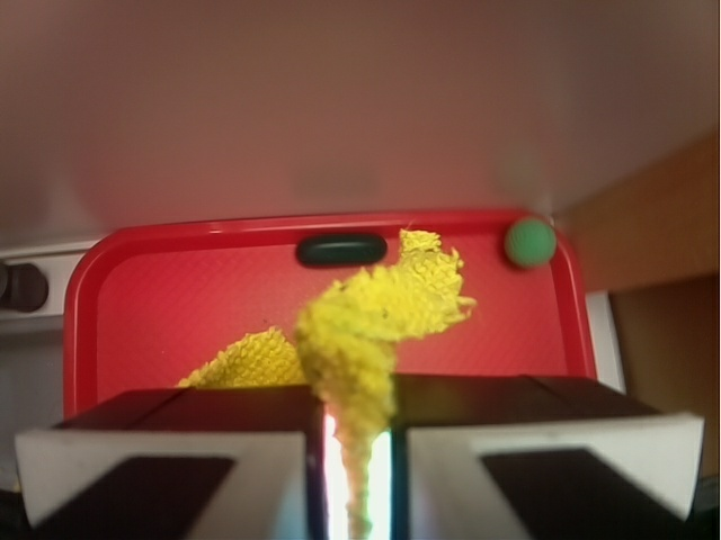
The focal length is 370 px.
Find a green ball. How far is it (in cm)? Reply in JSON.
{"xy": [530, 244], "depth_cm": 28.4}
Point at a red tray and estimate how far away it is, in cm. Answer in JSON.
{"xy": [163, 295], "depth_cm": 27.3}
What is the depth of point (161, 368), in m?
0.264
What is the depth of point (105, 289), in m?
0.272
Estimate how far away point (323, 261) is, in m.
0.276
